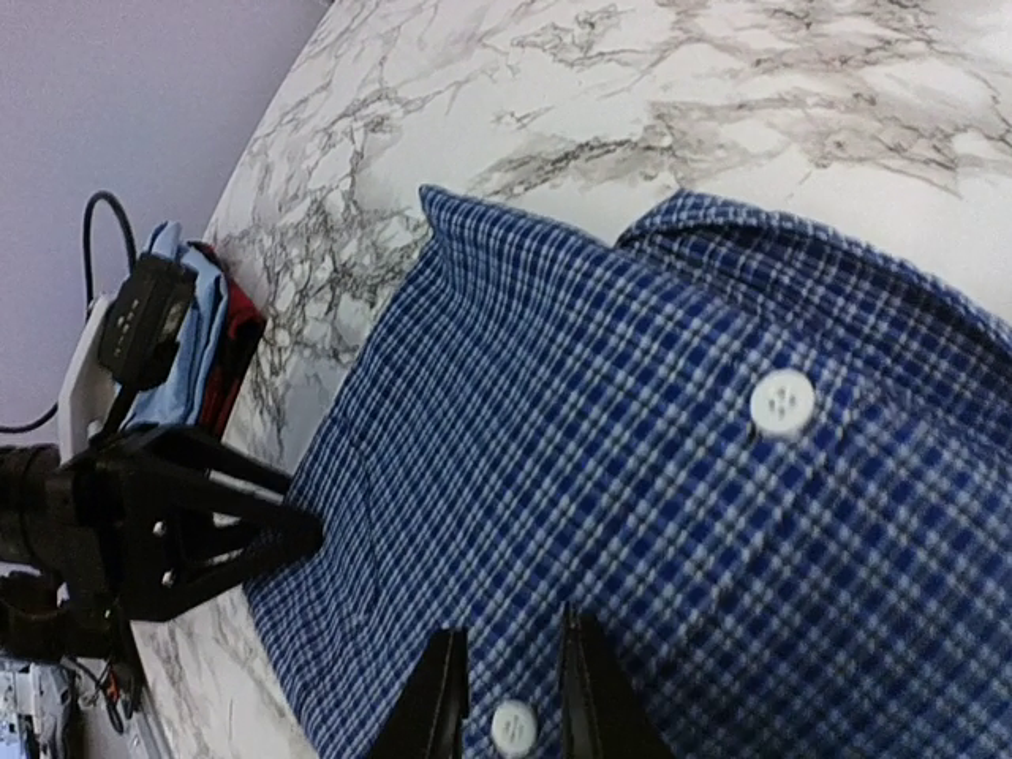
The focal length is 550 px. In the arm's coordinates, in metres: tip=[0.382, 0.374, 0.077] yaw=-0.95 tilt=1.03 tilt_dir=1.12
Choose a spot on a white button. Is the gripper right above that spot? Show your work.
White button: pixel (513, 728)
Spot straight below the gripper: (634, 627)
Error right in the picture: about -0.012 m
Error up in the picture: about -0.022 m
Picture right, in the arm's axes = (cos(yaw), sin(yaw)) = (cos(-0.95), sin(-0.95)) = (0.582, -0.813)
Picture up, in the arm's axes = (-sin(yaw), cos(yaw)) = (0.813, 0.582)
Move = error right * picture right + error up * picture up = -0.012 * (0.582, -0.813) + (-0.022) * (0.813, 0.582) = (-0.025, -0.003) m
Goal = tip + move = (0.382, 0.374) + (-0.025, -0.003) = (0.357, 0.371) m
Length of the move = sqrt((-0.025)^2 + (-0.003)^2) = 0.025 m
Lined up (within 0.02 m)? 0.025 >= 0.02, so no
